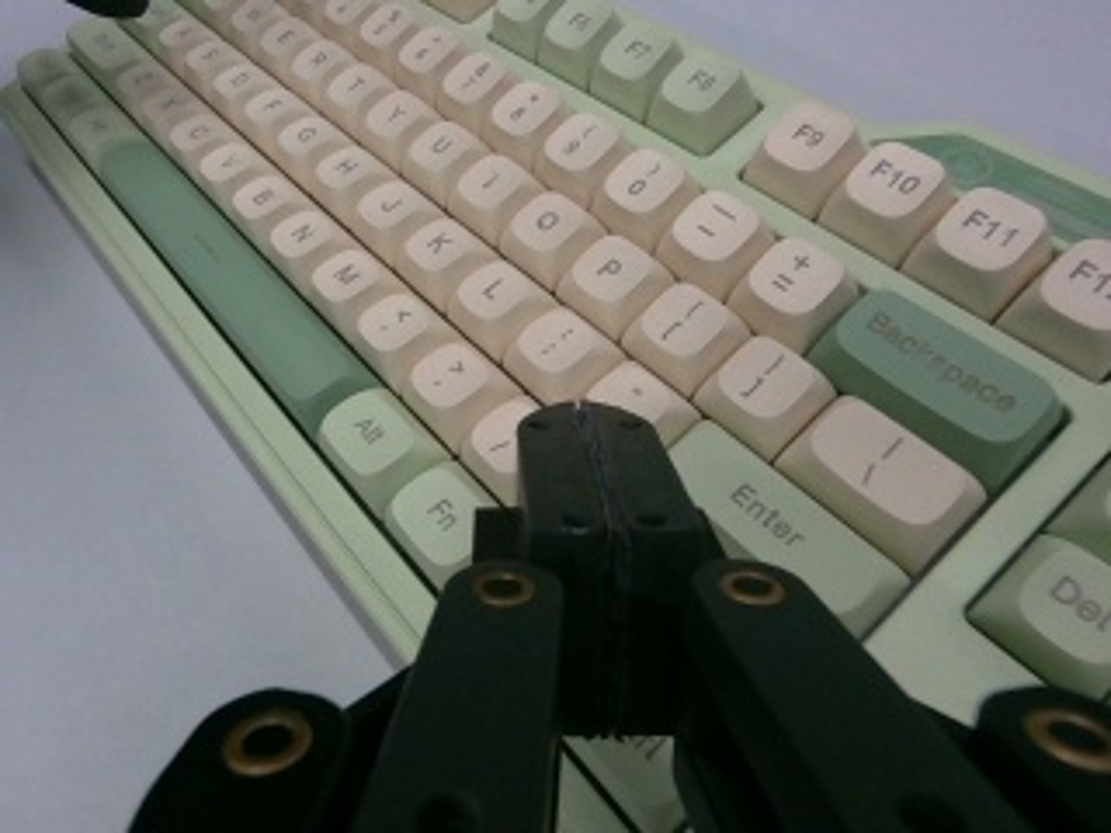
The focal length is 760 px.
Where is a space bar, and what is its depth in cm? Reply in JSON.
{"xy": [296, 355], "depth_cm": 15.5}
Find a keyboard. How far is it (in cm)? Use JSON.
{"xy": [449, 213], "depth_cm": 17.4}
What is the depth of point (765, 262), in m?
0.14
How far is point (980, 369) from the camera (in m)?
0.12
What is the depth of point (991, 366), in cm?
11.9
